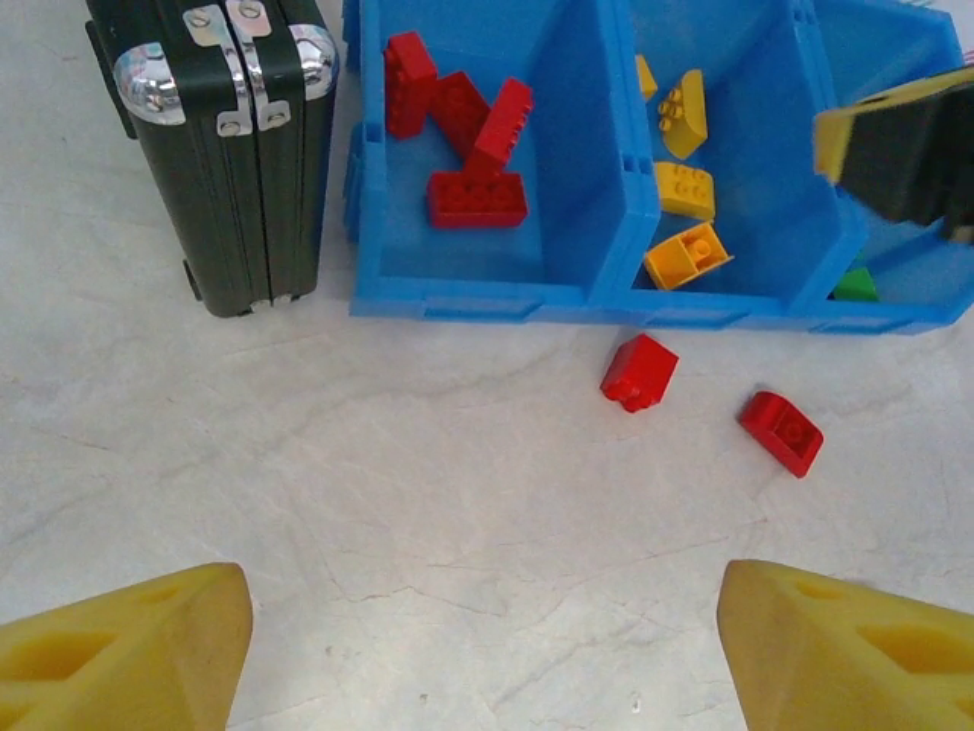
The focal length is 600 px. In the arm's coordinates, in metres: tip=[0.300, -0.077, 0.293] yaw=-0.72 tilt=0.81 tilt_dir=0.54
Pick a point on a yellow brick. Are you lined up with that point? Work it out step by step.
Yellow brick: pixel (685, 186)
Spot straight below the gripper: (333, 568)
Error right in the image ≈ 0.244 m
Error up in the image ≈ 0.277 m
Image right, in the arm's axes = (cos(yaw), sin(yaw)) = (cos(-0.72), sin(-0.72)) = (0.752, -0.659)
Image up, in the arm's axes = (-sin(yaw), cos(yaw)) = (0.659, 0.752)
Move = error right * image right + error up * image up = 0.244 * (0.752, -0.659) + 0.277 * (0.659, 0.752) = (0.366, 0.048) m
Goal = tip + move = (0.300, -0.077) + (0.366, 0.048) = (0.666, -0.029) m
Length of the move = sqrt(0.366^2 + 0.048^2) = 0.369 m
Lined up (within 0.02 m)? 0.369 >= 0.02, so no
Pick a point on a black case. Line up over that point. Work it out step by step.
Black case: pixel (221, 87)
Spot straight below the gripper: (333, 568)
Error right in the image ≈ -0.059 m
Error up in the image ≈ 0.136 m
Image right, in the arm's axes = (cos(yaw), sin(yaw)) = (cos(-0.72), sin(-0.72)) = (0.752, -0.659)
Image up, in the arm's axes = (-sin(yaw), cos(yaw)) = (0.659, 0.752)
Move = error right * image right + error up * image up = -0.059 * (0.752, -0.659) + 0.136 * (0.659, 0.752) = (0.045, 0.141) m
Goal = tip + move = (0.300, -0.077) + (0.045, 0.141) = (0.345, 0.064) m
Length of the move = sqrt(0.045^2 + 0.141^2) = 0.148 m
Lined up before the move (within 0.02 m)? 0.148 >= 0.02, so no
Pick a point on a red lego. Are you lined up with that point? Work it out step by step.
Red lego: pixel (783, 430)
Spot straight below the gripper: (333, 568)
Error right in the image ≈ 0.310 m
Error up in the image ≈ 0.091 m
Image right, in the arm's axes = (cos(yaw), sin(yaw)) = (cos(-0.72), sin(-0.72)) = (0.752, -0.659)
Image up, in the arm's axes = (-sin(yaw), cos(yaw)) = (0.659, 0.752)
Move = error right * image right + error up * image up = 0.310 * (0.752, -0.659) + 0.091 * (0.659, 0.752) = (0.293, -0.136) m
Goal = tip + move = (0.300, -0.077) + (0.293, -0.136) = (0.593, -0.213) m
Length of the move = sqrt(0.293^2 + (-0.136)^2) = 0.323 m
Lined up (within 0.02 m)? 0.323 >= 0.02, so no
